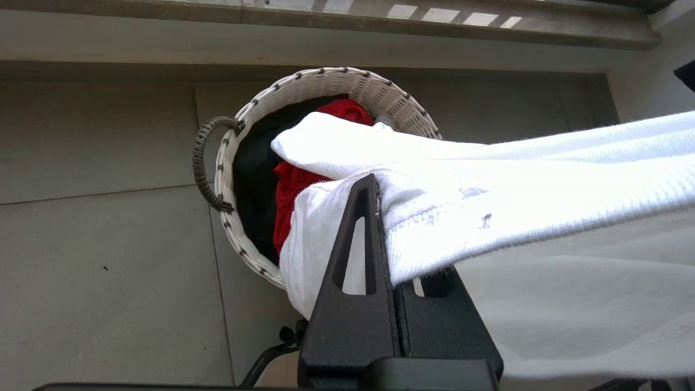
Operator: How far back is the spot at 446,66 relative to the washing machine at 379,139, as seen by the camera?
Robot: I don't see any washing machine in this image.
Operator: Where in the image can you see the basket?
Robot: 326,87
